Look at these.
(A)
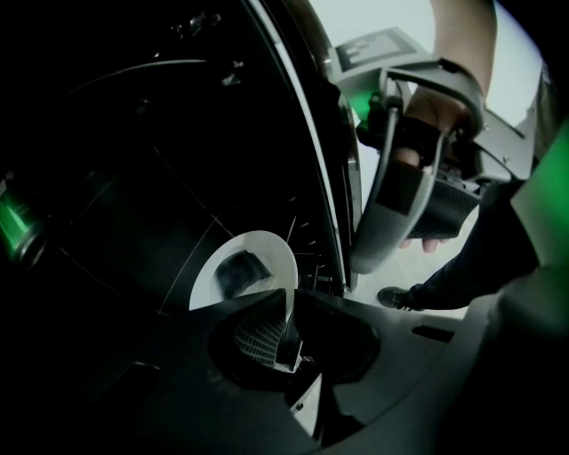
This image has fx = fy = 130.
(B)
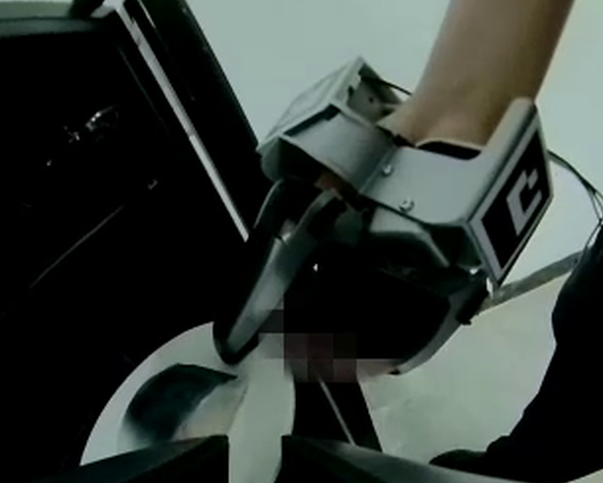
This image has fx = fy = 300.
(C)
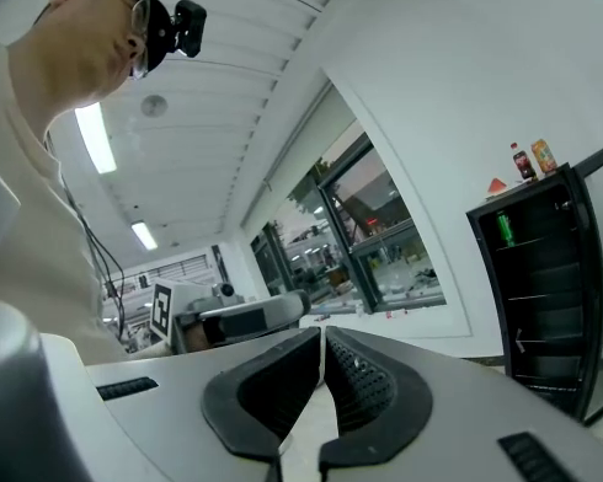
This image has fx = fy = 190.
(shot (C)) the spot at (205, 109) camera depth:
161.1 centimeters
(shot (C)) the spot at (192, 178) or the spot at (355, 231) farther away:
the spot at (192, 178)
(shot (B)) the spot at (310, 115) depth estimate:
14.0 centimeters
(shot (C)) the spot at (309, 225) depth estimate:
235.6 centimeters
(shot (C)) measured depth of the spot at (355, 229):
182.7 centimeters
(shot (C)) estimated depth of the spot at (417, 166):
91.5 centimeters
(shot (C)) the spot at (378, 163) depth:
144.5 centimeters
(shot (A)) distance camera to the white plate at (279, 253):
14.0 centimeters
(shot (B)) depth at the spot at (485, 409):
70.4 centimeters
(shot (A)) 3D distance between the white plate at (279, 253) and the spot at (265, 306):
6.6 centimeters
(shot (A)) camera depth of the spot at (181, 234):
25.8 centimeters
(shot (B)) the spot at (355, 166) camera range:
12.7 centimeters
